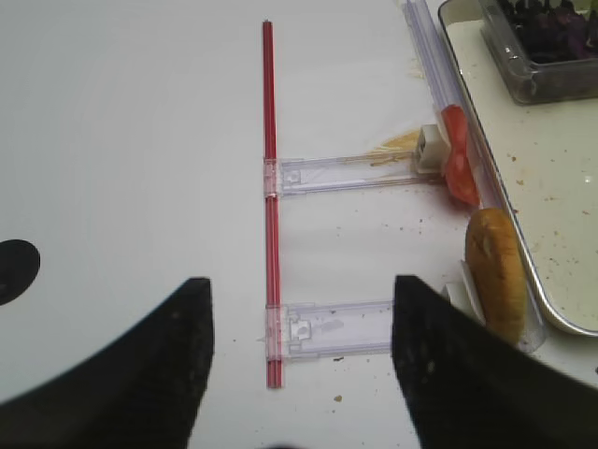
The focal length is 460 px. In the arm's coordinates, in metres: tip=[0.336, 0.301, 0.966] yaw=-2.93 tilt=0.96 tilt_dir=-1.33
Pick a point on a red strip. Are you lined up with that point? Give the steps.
Red strip: at (273, 268)
Where the gripper would land if lowered vertically: (311, 423)
Gap right in the image ≈ -0.025 m
Gap up in the image ≈ 0.102 m
Image right, in the arm's axes = (cos(yaw), sin(yaw)) = (cos(-2.93), sin(-2.93)) = (-0.978, -0.210)
Image up, in the arm's axes = (-sin(yaw), cos(yaw)) = (0.210, -0.978)
Move = gap right * image right + gap up * image up = -0.025 * (-0.978, -0.210) + 0.102 * (0.210, -0.978) = (0.046, -0.095) m
Target = tip + move = (0.336, 0.301) + (0.046, -0.095) = (0.382, 0.206) m
Distance to move = sqrt(0.046^2 + (-0.095)^2) = 0.106 m
Lined up (within 0.02 m)? 0.106 >= 0.02, so no
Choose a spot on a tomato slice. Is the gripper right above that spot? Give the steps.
Tomato slice: at (458, 172)
Where the gripper would land if lowered vertically: (311, 423)
Gap right in the image ≈ 0.111 m
Gap up in the image ≈ 0.158 m
Image right, in the arm's axes = (cos(yaw), sin(yaw)) = (cos(-2.93), sin(-2.93)) = (-0.978, -0.210)
Image up, in the arm's axes = (-sin(yaw), cos(yaw)) = (0.210, -0.978)
Move = gap right * image right + gap up * image up = 0.111 * (-0.978, -0.210) + 0.158 * (0.210, -0.978) = (-0.075, -0.178) m
Target = tip + move = (0.336, 0.301) + (-0.075, -0.178) = (0.261, 0.123) m
Distance to move = sqrt((-0.075)^2 + (-0.178)^2) = 0.193 m
Lined up (within 0.02 m)? 0.193 >= 0.02, so no
